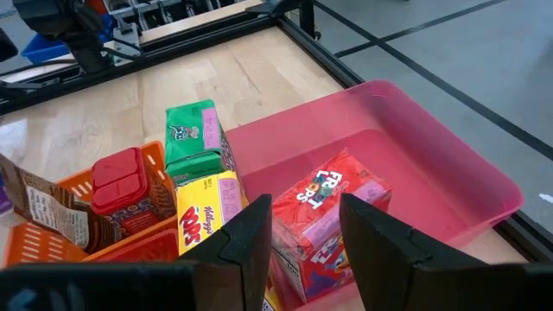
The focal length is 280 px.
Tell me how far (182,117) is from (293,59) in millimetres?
314

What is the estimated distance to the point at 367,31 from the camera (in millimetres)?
2124

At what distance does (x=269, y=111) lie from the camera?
1.330 ft

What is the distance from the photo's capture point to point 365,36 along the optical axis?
207.8 centimetres

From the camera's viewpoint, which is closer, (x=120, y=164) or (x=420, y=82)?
(x=120, y=164)

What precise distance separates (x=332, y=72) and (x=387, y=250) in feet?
1.330

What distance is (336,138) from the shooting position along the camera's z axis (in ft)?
1.143

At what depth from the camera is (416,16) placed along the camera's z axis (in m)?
2.176

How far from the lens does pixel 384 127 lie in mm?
342

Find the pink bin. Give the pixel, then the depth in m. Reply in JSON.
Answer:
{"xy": [448, 164], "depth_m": 0.267}

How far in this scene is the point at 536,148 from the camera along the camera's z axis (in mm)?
1223

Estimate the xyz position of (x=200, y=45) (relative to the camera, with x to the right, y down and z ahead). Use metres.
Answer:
(-0.156, -0.223, 0.554)

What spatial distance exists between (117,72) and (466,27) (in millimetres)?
2323

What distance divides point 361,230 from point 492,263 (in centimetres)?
22.8

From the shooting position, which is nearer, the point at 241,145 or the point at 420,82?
the point at 241,145

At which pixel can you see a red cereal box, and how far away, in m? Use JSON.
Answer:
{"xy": [332, 203], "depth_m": 0.154}

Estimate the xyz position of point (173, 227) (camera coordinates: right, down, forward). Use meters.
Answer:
(-0.089, 0.059, 0.237)

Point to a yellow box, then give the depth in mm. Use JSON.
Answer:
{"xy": [207, 215], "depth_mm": 156}

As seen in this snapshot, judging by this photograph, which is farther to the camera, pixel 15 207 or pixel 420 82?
pixel 420 82

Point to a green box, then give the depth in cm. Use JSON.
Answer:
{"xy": [194, 137], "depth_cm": 21.1}

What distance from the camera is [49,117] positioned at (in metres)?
0.477
